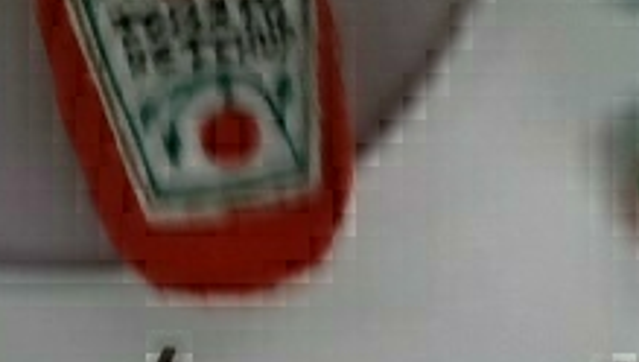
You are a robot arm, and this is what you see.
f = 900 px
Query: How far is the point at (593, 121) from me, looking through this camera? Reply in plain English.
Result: From the lens, the point at (593, 121) is about 0.29 metres away.
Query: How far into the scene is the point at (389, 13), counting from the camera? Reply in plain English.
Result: The camera is separated from the point at (389, 13) by 0.28 metres.
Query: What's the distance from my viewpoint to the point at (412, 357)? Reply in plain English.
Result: The distance from the camera to the point at (412, 357) is 0.27 metres.
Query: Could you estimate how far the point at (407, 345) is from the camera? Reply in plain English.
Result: The point at (407, 345) has a depth from the camera of 0.27 metres.
